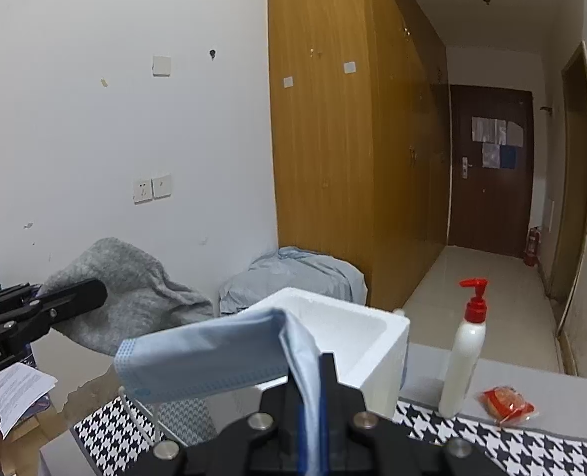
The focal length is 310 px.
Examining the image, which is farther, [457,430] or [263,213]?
[263,213]

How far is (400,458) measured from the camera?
54 millimetres

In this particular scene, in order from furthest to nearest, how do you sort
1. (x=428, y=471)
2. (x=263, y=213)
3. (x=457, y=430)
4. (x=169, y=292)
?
1. (x=263, y=213)
2. (x=457, y=430)
3. (x=169, y=292)
4. (x=428, y=471)

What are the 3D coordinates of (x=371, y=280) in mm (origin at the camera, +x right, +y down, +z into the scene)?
(401, 214, 1527)

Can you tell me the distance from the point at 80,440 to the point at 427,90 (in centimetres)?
280.8

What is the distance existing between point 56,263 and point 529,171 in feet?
13.444

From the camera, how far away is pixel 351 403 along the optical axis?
0.081m

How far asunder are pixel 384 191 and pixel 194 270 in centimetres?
100.7

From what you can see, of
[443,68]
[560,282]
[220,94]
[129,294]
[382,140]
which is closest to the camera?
[129,294]

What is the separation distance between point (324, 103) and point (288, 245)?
32.58 inches

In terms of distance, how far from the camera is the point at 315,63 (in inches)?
54.68

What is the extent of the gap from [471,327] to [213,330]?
32.0 cm

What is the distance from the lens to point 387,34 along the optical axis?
1.388 meters

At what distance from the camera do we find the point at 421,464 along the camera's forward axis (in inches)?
2.17

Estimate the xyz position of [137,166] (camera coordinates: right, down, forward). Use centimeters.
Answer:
(-60.7, -29.7, 106.3)

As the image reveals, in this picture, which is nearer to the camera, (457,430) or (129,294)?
(129,294)

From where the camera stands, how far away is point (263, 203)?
167.4 cm

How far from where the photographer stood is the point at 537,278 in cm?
239.5

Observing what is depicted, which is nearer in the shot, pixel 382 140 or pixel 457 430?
pixel 457 430

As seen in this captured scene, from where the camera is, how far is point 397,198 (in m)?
1.711

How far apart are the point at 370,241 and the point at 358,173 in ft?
1.102

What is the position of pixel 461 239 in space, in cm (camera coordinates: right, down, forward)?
(209.2, -3.1, 341.6)

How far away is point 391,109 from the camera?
1.509m
